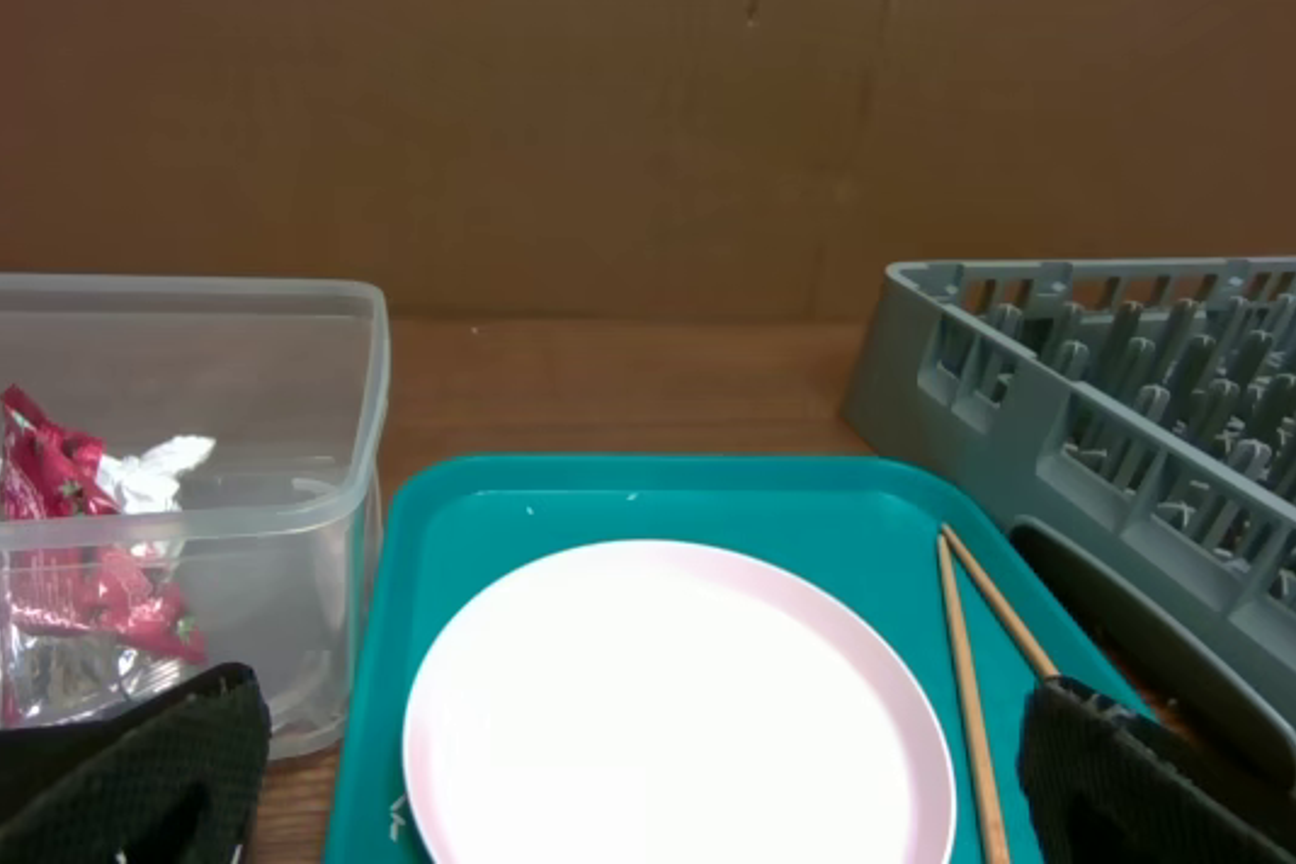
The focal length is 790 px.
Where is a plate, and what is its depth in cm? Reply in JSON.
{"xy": [671, 714], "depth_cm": 29.2}
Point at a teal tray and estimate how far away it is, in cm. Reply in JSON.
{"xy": [836, 515], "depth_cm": 42.2}
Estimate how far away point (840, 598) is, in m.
0.37
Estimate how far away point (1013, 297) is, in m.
0.54
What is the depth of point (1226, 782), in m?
0.07
